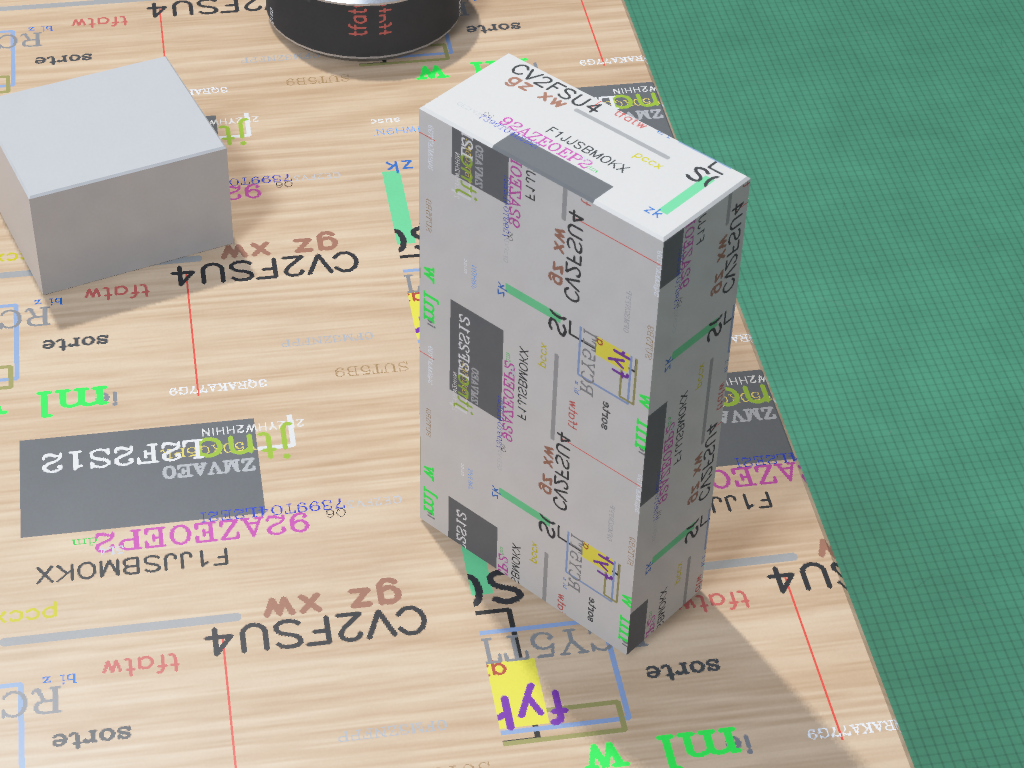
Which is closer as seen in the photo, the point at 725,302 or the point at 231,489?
the point at 725,302

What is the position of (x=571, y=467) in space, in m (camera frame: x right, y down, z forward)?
(0.018, 0.025, 0.680)

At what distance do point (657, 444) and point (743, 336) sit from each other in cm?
18.1

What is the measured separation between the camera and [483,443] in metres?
0.70

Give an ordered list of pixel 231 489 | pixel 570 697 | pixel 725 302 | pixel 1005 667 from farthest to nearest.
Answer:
pixel 1005 667
pixel 231 489
pixel 570 697
pixel 725 302

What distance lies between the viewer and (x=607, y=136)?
2.076 ft

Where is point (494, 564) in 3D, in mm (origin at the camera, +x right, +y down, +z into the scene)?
(-6, 59, 736)

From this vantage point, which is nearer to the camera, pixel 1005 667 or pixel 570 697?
pixel 570 697

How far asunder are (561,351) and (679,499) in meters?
0.07

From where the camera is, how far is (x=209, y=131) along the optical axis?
2.742ft

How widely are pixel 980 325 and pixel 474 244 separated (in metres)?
1.61

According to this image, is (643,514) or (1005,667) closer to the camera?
(643,514)

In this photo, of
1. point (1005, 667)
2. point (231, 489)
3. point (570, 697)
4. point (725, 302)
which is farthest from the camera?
point (1005, 667)

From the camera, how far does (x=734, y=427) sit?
0.79 meters

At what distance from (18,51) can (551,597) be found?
0.38 meters

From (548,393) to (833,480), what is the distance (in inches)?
54.87

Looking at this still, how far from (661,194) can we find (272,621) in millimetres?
202

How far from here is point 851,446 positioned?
2.06m

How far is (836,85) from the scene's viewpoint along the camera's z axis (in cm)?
249.6

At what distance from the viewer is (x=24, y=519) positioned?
0.75 metres

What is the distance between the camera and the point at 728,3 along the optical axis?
261.5cm

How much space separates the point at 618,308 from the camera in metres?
0.63

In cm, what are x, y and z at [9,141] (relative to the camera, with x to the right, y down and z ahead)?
(-18.4, -8.9, 82.8)
